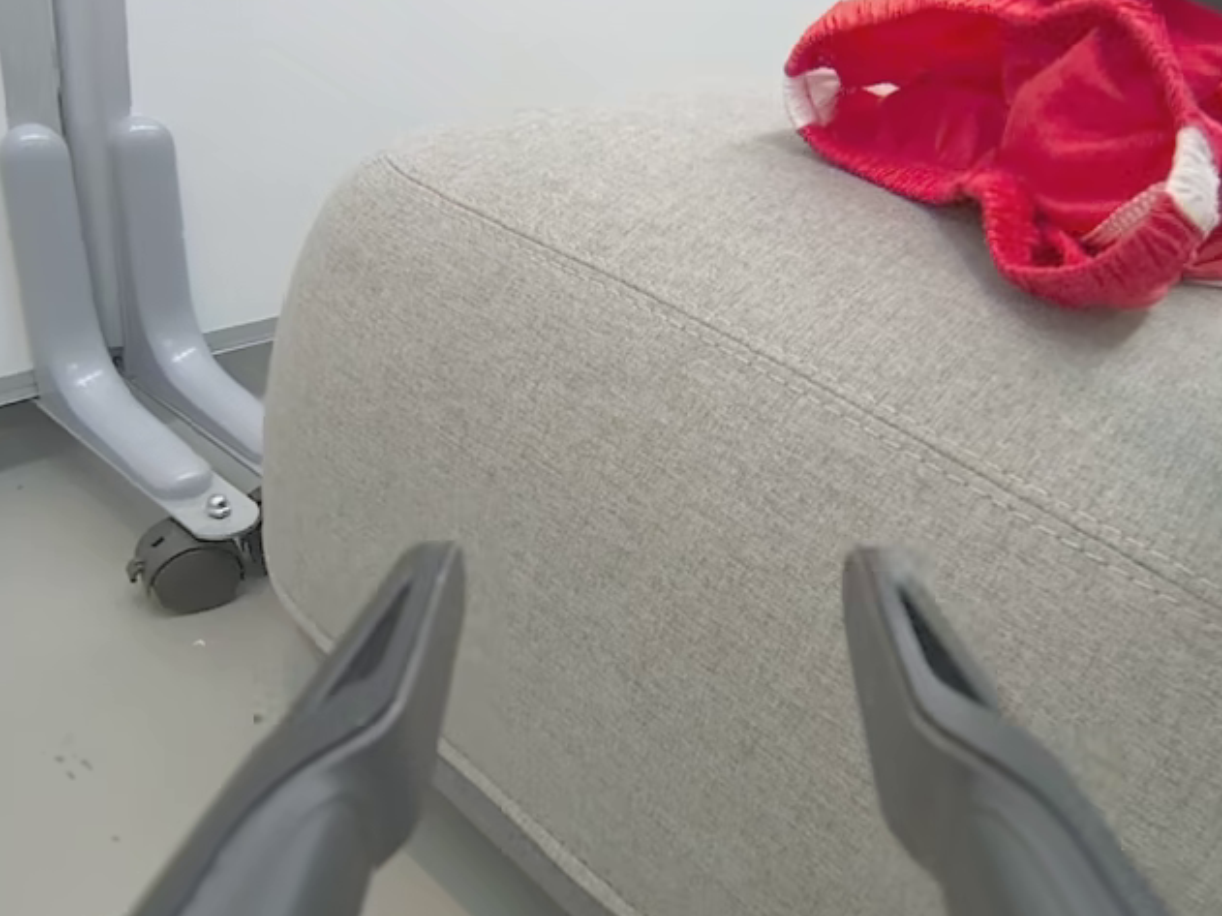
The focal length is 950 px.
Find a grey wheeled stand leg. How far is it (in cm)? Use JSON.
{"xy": [200, 552], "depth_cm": 56.2}
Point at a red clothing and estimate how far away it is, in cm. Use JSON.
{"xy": [1017, 84], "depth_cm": 30.7}
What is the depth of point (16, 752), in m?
0.481
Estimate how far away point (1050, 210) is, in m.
0.293
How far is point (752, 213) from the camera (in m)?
0.319
